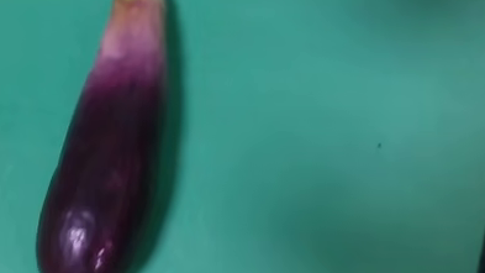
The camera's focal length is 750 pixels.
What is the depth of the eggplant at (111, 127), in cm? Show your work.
True size ~ 4.0 cm
Opposite edges: (73, 115), (159, 143)
Size in the image = sqrt((159 - 73)**2 + (143 - 115)**2) = 90 px
Depth = focal length * true size / size in the image = 750 * 4.0 / 90 = 33.3 cm
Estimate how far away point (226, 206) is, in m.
0.34
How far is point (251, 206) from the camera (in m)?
0.34
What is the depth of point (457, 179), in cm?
33.2
